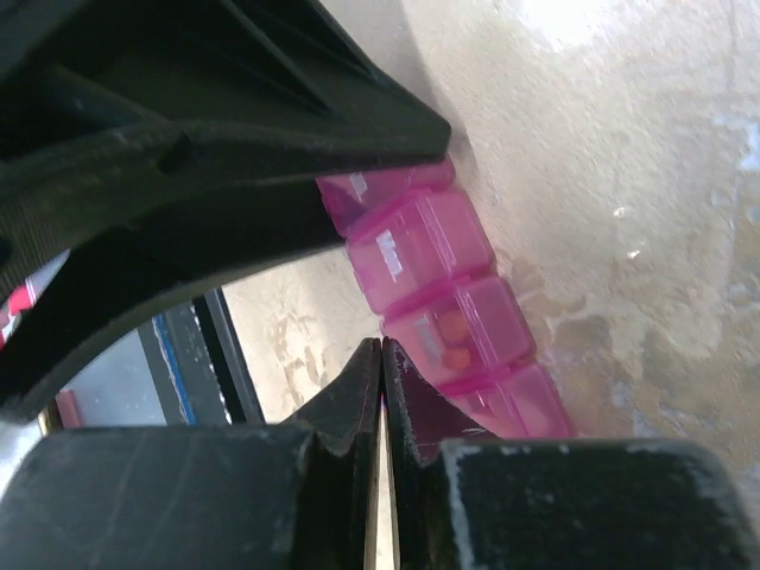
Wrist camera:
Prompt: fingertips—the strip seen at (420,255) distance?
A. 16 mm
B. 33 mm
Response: B

